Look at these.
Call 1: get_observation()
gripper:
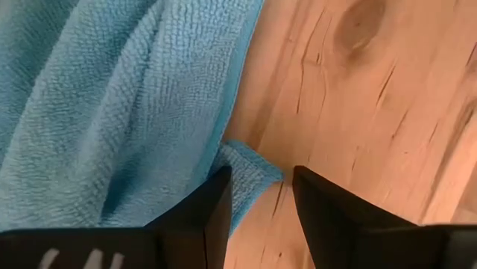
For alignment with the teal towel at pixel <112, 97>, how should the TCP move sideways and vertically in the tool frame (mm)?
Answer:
left by 64 mm, then up by 35 mm
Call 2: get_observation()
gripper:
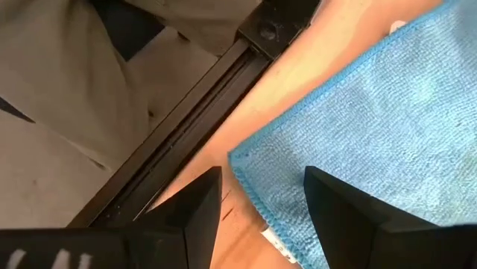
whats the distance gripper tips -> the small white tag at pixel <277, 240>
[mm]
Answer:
around 28 mm
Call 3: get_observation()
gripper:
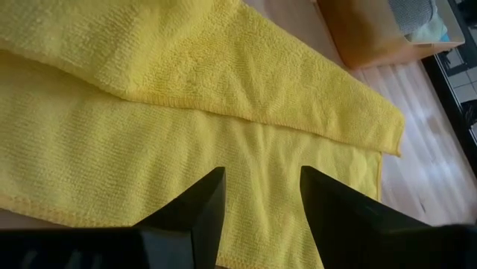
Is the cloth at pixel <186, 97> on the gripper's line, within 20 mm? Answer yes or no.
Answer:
no
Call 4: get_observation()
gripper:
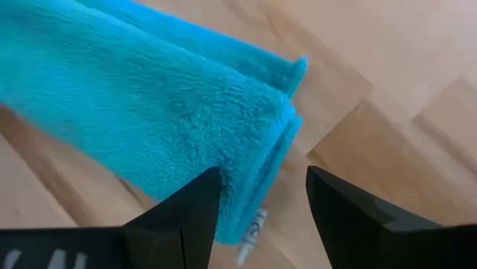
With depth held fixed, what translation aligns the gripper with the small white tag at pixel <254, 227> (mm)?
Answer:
left by 5 mm, then down by 28 mm
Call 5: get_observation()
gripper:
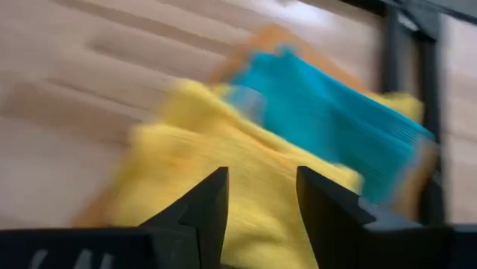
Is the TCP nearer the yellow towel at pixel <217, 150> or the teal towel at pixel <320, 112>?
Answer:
the yellow towel
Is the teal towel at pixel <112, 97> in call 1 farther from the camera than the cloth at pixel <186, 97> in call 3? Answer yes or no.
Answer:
no
